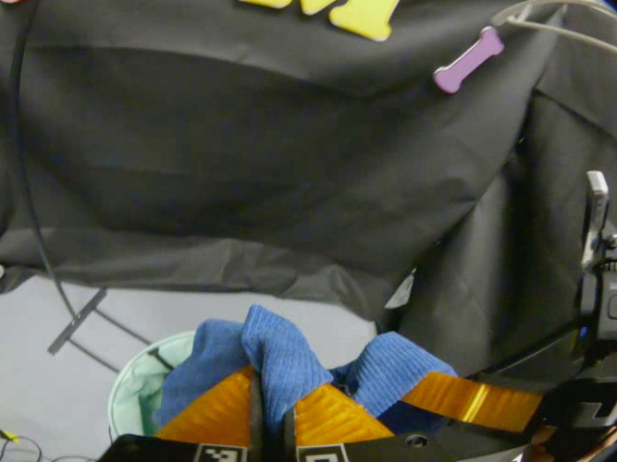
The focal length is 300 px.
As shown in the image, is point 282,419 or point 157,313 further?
point 157,313

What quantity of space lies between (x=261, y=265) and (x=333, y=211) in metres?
0.35

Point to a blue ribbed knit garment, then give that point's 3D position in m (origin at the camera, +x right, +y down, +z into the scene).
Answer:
(279, 358), at (-0.012, 0.067, 0.124)

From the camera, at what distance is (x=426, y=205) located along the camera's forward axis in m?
0.89

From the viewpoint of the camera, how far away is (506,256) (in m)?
0.72

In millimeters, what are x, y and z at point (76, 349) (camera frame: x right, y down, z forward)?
(-675, 399, 605)

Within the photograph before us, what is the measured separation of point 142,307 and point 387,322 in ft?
3.22

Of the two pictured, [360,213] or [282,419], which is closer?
[282,419]

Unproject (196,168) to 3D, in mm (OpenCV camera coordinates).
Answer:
(-258, -169, 643)

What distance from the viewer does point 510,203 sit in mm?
743

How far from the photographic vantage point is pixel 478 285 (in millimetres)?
793

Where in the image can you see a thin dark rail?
(17, 133)

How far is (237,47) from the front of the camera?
0.44 metres

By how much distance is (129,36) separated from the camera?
1.122ft

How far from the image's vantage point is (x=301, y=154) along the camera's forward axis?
2.261 ft

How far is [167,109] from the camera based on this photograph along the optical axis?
0.50 meters

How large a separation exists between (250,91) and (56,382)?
99.4cm

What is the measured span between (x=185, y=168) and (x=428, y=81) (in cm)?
62.8

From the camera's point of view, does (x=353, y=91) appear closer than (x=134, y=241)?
Yes
